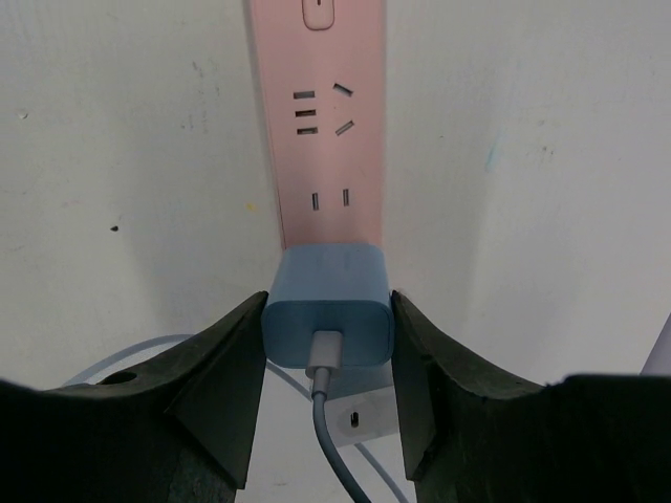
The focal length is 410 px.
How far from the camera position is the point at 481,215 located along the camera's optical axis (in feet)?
0.717

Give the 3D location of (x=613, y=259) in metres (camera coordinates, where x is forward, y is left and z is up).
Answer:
(0.258, -0.171, -0.006)

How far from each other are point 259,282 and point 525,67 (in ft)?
0.528

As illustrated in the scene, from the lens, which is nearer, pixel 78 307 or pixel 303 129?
pixel 303 129

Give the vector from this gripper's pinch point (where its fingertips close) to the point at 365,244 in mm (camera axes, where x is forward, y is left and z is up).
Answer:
(6, -13, 20)

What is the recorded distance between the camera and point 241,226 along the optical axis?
0.191 metres

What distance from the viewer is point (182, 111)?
6.38 inches

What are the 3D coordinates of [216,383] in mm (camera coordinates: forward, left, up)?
(86, 27, -28)

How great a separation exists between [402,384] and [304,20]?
4.58 inches

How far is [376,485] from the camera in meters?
0.318

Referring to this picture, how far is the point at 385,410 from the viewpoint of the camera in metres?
0.149

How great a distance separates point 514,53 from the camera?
0.593 ft

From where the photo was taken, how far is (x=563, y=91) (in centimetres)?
19.5

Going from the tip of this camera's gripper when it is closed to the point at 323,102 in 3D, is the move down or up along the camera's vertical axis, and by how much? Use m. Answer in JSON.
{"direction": "up", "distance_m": 0.071}

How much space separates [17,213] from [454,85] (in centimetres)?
19.2

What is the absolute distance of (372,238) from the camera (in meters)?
0.179

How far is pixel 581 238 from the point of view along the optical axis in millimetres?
243

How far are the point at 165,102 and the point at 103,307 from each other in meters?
0.103

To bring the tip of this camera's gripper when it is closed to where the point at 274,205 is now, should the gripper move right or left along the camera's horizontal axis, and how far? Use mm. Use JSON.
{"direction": "left", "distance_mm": 27}

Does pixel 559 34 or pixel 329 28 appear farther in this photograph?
pixel 559 34

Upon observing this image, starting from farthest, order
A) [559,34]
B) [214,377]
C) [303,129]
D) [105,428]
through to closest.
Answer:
[559,34], [303,129], [214,377], [105,428]

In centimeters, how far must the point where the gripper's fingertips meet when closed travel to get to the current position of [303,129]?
6.3

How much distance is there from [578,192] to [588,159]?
0.060ft

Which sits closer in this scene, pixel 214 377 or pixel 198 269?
pixel 214 377

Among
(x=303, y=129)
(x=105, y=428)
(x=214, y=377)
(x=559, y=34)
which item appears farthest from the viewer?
(x=559, y=34)

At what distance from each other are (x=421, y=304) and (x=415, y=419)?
15.3cm

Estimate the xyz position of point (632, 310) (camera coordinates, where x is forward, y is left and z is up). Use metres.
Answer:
(0.287, -0.203, -0.043)
